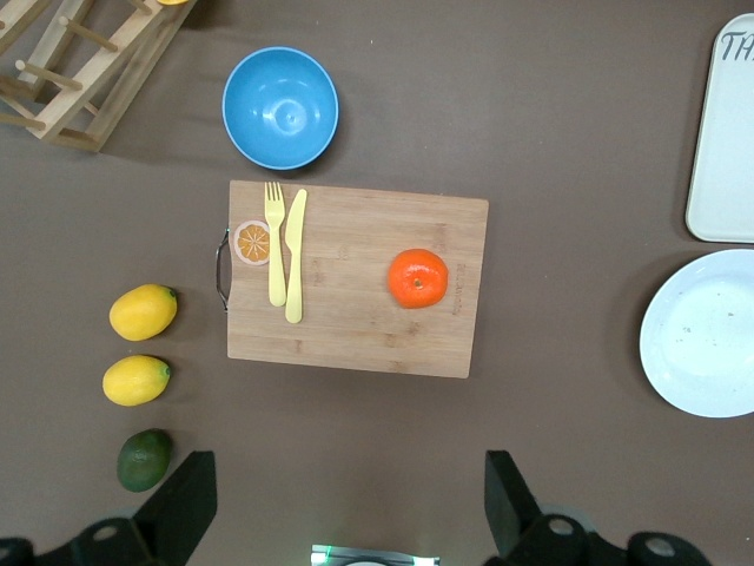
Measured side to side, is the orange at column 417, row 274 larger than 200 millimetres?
nope

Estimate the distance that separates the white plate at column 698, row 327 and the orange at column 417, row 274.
approximately 395 millimetres

